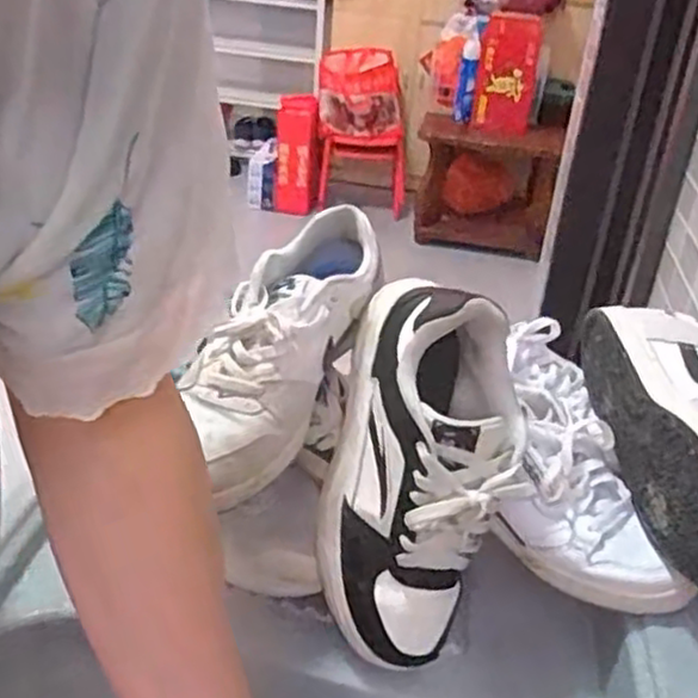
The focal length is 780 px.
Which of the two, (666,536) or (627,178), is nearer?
(666,536)

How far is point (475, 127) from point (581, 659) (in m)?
2.110

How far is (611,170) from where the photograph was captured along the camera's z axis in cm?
136.6

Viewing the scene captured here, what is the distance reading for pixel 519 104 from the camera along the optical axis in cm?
245.7

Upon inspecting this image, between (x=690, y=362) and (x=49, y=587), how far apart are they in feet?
1.621

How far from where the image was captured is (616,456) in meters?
0.586

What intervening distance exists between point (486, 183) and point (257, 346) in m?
2.376

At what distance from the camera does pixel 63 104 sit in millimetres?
259

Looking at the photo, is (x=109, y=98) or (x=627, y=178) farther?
(x=627, y=178)

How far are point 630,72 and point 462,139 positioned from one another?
1255 millimetres

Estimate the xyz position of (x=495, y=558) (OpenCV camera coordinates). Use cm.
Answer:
(12.6, 17.9, 65.7)

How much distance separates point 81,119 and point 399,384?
0.956 feet

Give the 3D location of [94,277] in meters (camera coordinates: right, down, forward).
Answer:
(-0.099, -0.028, 0.311)

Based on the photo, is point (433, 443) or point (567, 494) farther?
point (567, 494)

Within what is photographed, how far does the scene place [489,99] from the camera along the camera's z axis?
2.451 meters

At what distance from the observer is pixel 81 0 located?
244mm

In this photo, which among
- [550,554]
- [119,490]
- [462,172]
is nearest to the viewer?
[119,490]

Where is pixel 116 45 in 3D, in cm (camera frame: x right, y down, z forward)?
(-7.5, -9.8, 25.7)

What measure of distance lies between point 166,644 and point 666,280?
2.155 ft

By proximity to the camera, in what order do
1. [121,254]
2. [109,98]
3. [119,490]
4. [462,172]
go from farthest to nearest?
[462,172] > [119,490] > [121,254] > [109,98]

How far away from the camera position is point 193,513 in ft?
1.306

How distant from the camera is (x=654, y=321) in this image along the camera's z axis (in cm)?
59.7

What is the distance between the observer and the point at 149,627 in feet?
1.242
